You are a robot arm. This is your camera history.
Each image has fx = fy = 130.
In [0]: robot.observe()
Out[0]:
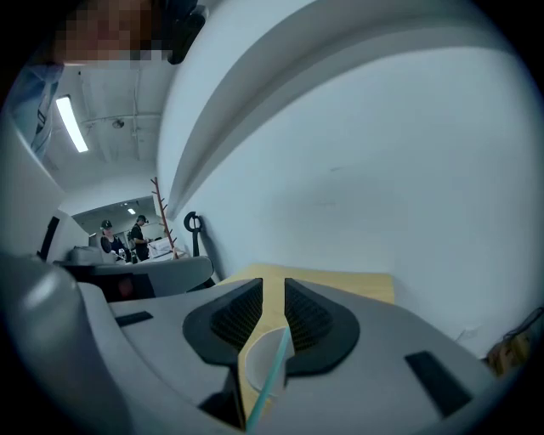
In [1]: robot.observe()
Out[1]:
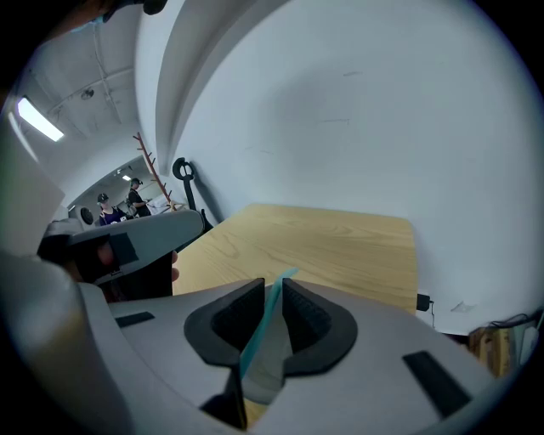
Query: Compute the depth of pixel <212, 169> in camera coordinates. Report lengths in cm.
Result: 72.1
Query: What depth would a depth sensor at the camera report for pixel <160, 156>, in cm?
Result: 126.1
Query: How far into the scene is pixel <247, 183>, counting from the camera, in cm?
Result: 56.7
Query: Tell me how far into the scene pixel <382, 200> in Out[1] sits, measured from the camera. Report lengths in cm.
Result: 25.3
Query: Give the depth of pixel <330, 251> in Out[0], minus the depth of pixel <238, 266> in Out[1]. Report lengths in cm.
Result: 10.9
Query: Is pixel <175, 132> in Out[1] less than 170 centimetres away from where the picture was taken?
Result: Yep.
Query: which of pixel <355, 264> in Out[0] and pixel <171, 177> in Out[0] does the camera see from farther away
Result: pixel <171, 177> in Out[0]
